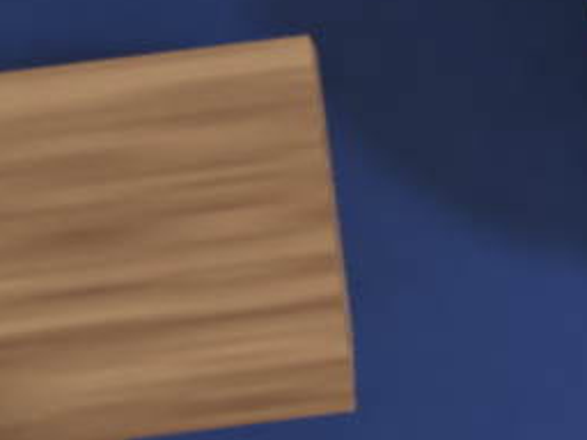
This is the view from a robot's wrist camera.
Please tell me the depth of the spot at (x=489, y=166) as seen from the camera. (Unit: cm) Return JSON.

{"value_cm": 23.2}

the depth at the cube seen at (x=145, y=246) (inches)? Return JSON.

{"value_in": 7.0}

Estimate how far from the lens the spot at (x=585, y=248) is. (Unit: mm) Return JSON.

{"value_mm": 232}

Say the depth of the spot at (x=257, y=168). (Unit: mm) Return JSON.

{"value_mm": 175}

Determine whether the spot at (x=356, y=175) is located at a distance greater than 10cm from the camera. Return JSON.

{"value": true}

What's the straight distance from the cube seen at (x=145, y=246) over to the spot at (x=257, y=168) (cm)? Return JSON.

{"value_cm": 2.1}

